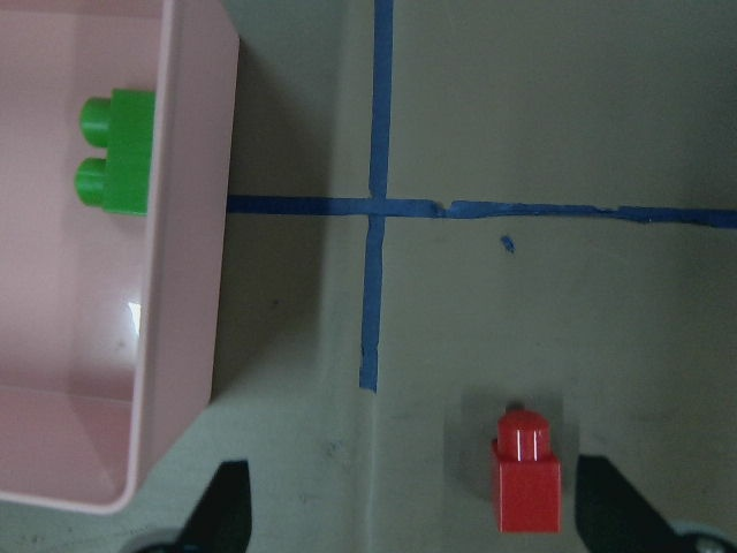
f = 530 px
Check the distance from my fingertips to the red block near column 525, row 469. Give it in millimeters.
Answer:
The red block near column 525, row 469 is 134 millimeters away.
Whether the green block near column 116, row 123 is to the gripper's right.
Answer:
No.
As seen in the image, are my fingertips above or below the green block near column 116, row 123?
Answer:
In the image, the fingertips are below the green block near column 116, row 123.
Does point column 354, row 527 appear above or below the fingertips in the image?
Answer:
Point column 354, row 527 appears below the fingertips in the image.
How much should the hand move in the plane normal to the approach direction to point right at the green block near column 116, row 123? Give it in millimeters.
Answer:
You'd move 142 millimeters to the left and 124 millimeters up.
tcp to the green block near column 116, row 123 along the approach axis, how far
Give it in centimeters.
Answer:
Estimated 12.2 centimeters.
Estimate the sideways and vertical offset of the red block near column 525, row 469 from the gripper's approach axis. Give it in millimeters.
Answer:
To line the gripper up with the red block near column 525, row 469 in its own frame, it should move 65 millimeters to the right and 50 millimeters down.
